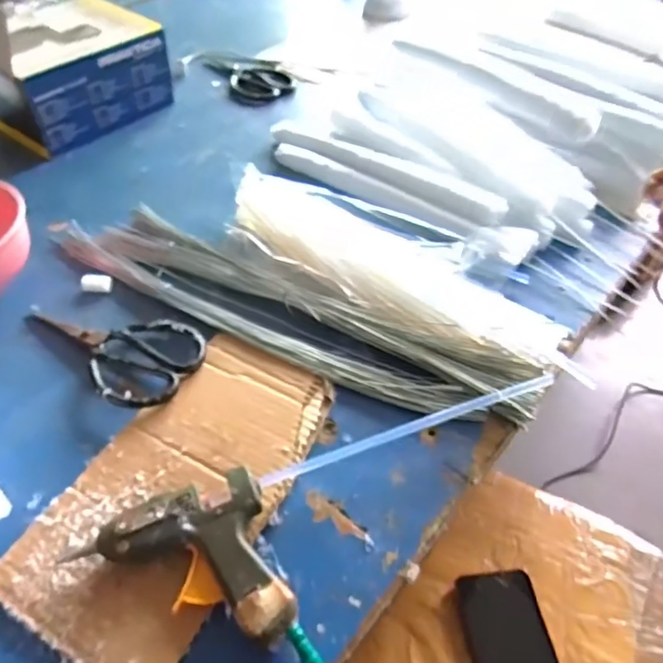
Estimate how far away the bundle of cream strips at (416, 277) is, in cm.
55.9
